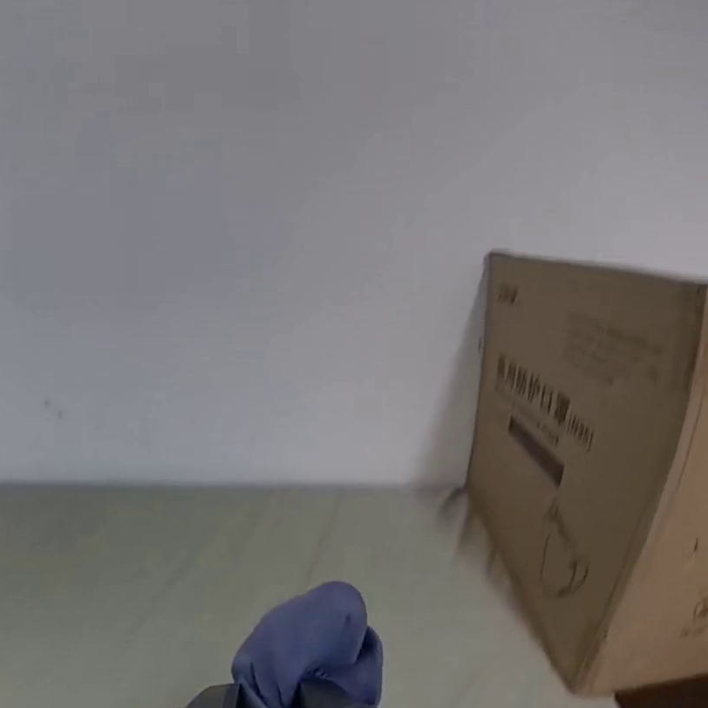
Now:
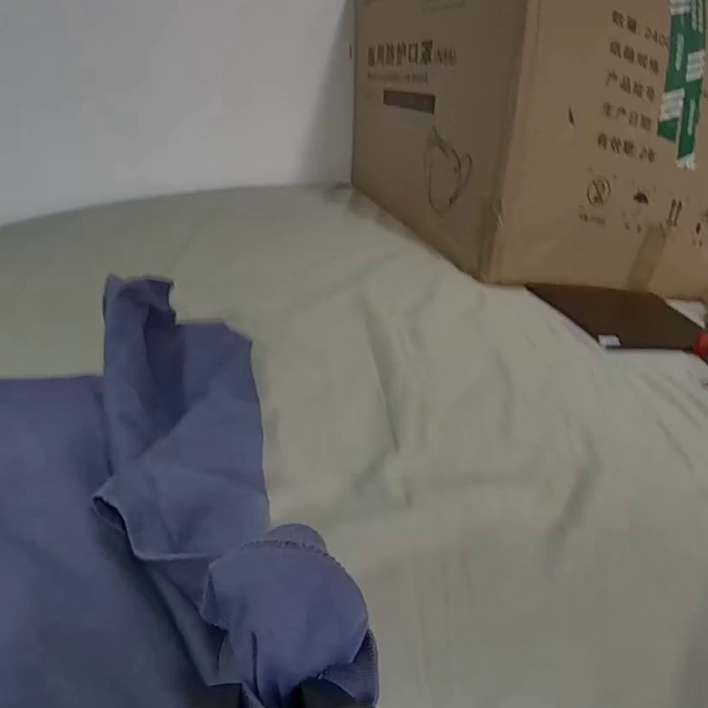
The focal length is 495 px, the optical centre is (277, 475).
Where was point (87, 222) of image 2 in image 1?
[202, 518]
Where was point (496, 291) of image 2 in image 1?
[584, 707]
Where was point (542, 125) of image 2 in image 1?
[665, 562]
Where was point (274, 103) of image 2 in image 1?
[398, 400]
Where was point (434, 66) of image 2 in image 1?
[567, 433]
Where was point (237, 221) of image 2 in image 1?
[348, 563]
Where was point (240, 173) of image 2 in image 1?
[357, 468]
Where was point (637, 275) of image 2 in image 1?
out of view
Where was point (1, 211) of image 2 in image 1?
[119, 463]
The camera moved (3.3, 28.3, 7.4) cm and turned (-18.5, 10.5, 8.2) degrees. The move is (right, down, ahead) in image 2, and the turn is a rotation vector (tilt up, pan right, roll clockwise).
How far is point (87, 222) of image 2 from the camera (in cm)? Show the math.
In image 1: (202, 518)
Lens distortion: too large to triangulate
Estimated depth ≈ 78.7 cm
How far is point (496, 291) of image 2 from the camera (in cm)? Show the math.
In image 1: (584, 707)
Lens distortion: too large to triangulate
Estimated depth ≈ 53.5 cm
